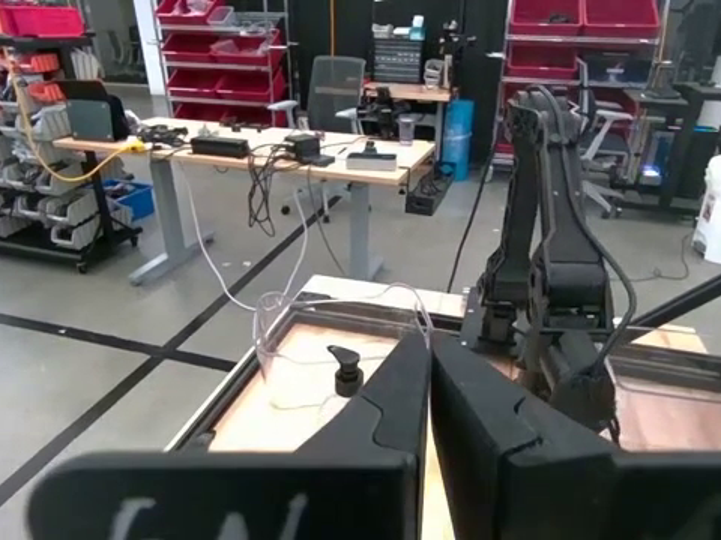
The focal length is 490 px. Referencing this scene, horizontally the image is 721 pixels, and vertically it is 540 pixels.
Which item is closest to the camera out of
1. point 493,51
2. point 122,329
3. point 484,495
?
point 484,495

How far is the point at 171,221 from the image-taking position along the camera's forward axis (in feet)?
9.489

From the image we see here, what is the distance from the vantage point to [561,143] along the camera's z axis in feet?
1.777

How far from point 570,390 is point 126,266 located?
2962mm

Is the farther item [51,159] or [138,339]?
[51,159]

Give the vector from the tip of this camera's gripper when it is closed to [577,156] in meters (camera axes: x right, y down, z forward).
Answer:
(0.231, -0.149, 0.431)

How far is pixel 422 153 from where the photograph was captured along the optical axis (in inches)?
89.96

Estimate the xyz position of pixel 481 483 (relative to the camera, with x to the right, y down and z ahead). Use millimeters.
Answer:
(17, 31, 69)

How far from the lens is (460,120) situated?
4300 mm

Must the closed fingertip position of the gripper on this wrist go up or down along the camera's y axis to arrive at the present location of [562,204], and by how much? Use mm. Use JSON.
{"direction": "up", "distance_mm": 91}

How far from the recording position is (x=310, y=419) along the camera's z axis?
2.239 feet

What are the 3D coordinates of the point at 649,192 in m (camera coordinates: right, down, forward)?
(2.309, -0.618, 3.750)

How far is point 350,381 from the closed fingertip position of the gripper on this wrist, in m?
0.648

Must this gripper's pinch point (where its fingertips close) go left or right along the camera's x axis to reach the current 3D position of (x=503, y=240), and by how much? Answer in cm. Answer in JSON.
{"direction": "right", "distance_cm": 20.2}

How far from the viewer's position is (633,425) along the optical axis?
65.2 cm

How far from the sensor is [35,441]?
1758 millimetres

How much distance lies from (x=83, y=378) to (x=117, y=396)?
21.4 cm

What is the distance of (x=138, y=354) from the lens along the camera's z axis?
2200mm

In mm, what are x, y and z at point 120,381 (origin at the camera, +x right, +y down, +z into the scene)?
(-983, 460, 2038)

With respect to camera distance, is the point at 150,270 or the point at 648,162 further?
the point at 648,162

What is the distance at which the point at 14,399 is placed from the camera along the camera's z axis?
1.950 metres

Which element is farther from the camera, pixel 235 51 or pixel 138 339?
pixel 235 51

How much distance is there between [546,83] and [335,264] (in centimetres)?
261.3

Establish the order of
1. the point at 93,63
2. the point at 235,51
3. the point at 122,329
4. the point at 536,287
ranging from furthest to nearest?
the point at 235,51
the point at 93,63
the point at 122,329
the point at 536,287

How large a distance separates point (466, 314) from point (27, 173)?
272.8 centimetres

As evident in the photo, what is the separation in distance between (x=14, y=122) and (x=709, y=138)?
4.407 metres

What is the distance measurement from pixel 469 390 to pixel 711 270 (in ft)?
11.832
